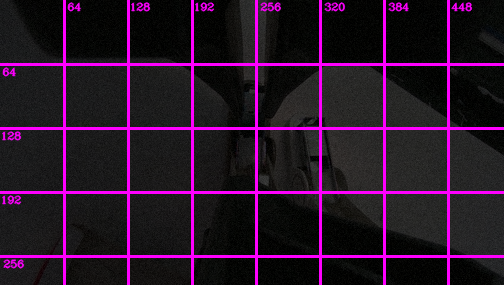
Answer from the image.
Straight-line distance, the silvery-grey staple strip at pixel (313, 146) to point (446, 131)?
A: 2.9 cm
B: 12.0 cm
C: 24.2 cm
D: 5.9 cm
B
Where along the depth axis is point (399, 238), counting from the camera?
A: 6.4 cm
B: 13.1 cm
A
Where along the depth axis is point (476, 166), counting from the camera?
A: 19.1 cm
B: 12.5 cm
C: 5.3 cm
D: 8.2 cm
A
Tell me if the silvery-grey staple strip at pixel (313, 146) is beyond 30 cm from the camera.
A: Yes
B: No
B
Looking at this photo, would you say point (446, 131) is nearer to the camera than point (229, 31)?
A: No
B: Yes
A
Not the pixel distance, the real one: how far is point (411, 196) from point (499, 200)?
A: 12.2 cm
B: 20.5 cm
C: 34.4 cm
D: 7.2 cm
D
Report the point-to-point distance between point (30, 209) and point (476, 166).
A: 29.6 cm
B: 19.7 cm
A
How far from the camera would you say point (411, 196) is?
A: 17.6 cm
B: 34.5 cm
A
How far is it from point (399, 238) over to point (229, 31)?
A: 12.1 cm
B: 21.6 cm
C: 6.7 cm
C
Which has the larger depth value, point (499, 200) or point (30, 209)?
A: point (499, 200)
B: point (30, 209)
A
